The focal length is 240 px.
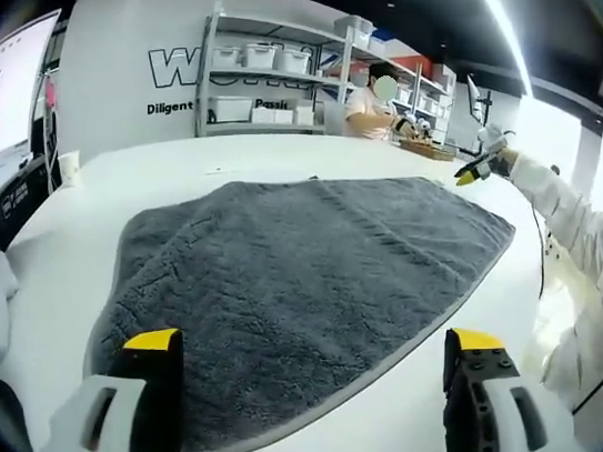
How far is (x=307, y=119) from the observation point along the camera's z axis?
103.20 inches

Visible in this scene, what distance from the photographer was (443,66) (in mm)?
3583

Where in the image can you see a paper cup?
(69, 167)

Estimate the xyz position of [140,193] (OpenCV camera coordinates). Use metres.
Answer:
(-0.291, -0.059, 0.348)

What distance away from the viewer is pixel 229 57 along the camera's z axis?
69.02 inches

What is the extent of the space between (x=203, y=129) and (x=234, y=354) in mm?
2236

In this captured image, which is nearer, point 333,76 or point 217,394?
point 217,394

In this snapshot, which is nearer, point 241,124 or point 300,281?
point 300,281

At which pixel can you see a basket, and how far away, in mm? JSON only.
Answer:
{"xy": [433, 150], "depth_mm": 1145}

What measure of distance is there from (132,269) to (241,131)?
244.5 centimetres

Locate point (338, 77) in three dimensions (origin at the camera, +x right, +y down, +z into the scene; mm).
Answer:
(446, -1905, 2537)

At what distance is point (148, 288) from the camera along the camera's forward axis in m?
0.161

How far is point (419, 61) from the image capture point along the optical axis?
3.594 metres

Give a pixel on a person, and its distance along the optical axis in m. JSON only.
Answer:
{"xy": [373, 102], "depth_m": 1.463}

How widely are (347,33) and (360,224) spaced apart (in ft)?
9.371

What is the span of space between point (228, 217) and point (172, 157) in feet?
1.526

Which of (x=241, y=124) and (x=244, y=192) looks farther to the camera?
(x=241, y=124)

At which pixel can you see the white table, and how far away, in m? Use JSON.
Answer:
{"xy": [174, 163], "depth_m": 0.529}

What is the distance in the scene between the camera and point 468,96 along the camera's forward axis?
12.770 ft

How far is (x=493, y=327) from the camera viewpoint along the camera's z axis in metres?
0.152

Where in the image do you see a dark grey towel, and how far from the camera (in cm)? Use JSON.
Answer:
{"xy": [308, 273], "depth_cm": 21.1}

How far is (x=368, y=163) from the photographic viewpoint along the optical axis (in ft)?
2.225
